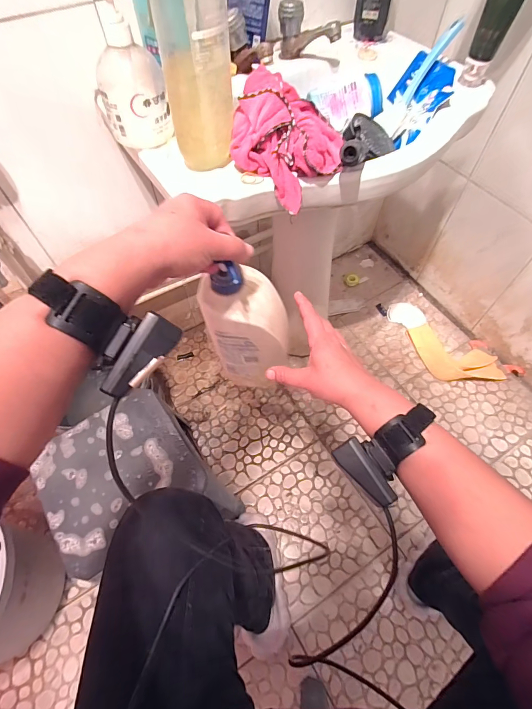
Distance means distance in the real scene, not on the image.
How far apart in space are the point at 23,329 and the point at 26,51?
58.6cm

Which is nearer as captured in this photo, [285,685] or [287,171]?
[287,171]

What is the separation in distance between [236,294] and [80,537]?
1.630ft

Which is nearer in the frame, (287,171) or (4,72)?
(287,171)

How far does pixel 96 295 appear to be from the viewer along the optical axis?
0.233 m

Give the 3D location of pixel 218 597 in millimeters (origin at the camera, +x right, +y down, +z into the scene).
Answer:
(-57, 292, 424)

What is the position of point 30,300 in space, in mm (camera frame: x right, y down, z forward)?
(-149, -34, 224)

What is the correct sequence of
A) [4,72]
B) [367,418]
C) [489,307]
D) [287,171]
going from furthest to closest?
1. [489,307]
2. [4,72]
3. [287,171]
4. [367,418]

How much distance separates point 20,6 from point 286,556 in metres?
1.114

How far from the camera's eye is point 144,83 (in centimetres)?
46.3

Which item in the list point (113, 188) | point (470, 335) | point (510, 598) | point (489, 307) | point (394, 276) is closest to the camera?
point (510, 598)

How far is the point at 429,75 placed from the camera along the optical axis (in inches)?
23.33

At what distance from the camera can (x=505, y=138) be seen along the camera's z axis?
816 mm

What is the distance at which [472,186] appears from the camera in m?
0.938

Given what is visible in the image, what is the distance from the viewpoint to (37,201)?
663mm

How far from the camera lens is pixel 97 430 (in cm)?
68.5

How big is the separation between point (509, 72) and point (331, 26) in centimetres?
44.4

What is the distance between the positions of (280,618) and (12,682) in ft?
1.883

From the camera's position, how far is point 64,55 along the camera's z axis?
1.847ft

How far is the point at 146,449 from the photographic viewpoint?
65.6cm

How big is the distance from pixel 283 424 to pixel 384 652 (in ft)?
1.821

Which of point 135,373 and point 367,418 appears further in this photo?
point 367,418

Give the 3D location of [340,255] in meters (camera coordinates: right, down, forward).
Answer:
(0.290, -0.386, 1.382)
